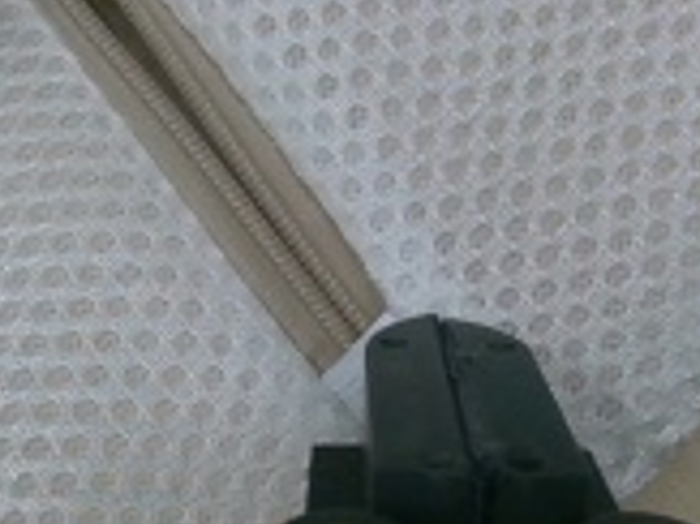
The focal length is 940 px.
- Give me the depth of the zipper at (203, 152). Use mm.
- 120 mm from the camera.
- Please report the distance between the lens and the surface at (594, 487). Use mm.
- 74 mm from the camera.
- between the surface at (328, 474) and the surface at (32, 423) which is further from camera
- The surface at (32, 423), I'd say.
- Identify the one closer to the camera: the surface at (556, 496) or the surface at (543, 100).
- The surface at (556, 496), I think.
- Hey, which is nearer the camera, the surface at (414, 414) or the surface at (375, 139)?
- It looks like the surface at (414, 414) is nearer.
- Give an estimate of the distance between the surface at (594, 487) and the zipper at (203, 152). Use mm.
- 67 mm or so.
